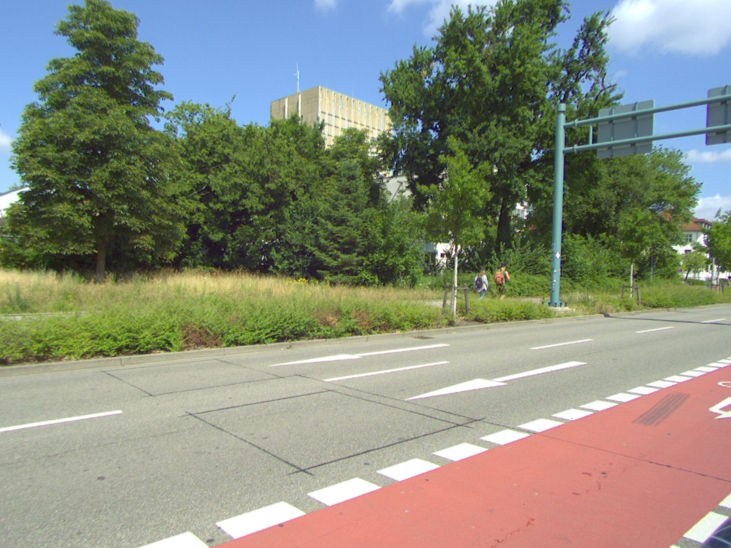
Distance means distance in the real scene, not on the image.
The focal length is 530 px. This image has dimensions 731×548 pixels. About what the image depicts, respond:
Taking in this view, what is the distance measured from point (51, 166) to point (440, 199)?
13573 mm

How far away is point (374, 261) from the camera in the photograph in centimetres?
2772

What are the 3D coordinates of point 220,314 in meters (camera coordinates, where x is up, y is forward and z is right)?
(-0.78, 10.26, -2.90)

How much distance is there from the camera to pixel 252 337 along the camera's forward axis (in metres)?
10.5

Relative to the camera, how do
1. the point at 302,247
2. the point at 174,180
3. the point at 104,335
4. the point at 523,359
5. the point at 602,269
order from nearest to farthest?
the point at 104,335
the point at 523,359
the point at 174,180
the point at 302,247
the point at 602,269

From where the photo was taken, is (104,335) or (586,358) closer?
(104,335)

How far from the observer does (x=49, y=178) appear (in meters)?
16.7

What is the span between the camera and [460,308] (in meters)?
17.6

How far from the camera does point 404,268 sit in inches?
1044

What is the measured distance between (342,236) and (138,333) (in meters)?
19.1

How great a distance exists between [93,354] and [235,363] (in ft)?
7.94

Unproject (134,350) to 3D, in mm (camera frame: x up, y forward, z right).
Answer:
(-1320, 9008, -4139)

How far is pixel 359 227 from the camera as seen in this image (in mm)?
27839

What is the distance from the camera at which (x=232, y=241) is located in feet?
97.2

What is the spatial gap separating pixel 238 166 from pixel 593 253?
2574 cm

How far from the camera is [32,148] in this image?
17367 mm

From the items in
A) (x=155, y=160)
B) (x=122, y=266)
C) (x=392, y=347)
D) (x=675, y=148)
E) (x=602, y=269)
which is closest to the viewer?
(x=392, y=347)

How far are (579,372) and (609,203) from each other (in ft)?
118

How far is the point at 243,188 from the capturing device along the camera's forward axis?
30197 mm

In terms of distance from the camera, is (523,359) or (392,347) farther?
(392,347)

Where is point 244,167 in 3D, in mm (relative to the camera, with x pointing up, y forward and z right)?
(5552, 27893, -6567)

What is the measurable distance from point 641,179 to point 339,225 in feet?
82.4

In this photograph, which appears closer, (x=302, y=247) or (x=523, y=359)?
(x=523, y=359)
